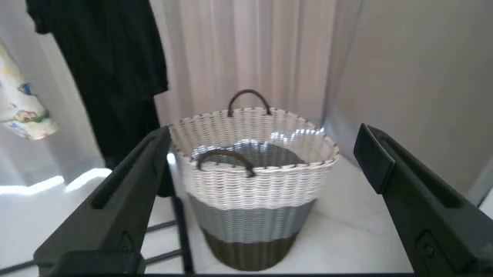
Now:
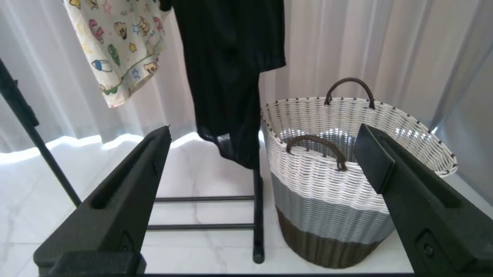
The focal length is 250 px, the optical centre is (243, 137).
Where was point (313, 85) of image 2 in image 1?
[216, 99]
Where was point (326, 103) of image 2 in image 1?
[229, 115]
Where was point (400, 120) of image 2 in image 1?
[293, 122]
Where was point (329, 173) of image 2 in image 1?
[241, 181]
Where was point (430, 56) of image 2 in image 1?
[308, 64]
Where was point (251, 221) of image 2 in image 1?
[177, 247]
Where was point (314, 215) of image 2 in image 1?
[236, 224]
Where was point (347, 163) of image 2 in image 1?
[254, 169]
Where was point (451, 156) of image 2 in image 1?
[334, 146]
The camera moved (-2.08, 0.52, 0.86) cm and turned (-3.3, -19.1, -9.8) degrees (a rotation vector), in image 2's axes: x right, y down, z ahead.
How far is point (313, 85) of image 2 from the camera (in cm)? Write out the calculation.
Match in image 1: (216, 99)
Lens distortion: small
With the camera's turn undone = (216, 99) rotated by (3.3, 19.1, 9.8) degrees = (309, 86)
Parallax in x = 309 - 313 = -4 px, too small to triangulate
Estimated depth ≈ 128.8 cm
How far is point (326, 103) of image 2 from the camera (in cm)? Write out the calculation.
Match in image 1: (229, 115)
Lens distortion: small
With the camera's turn undone = (229, 115) rotated by (3.3, 19.1, 9.8) degrees = (320, 104)
Parallax in x = 320 - 326 = -6 px, too small to triangulate
Estimated depth ≈ 81.4 cm
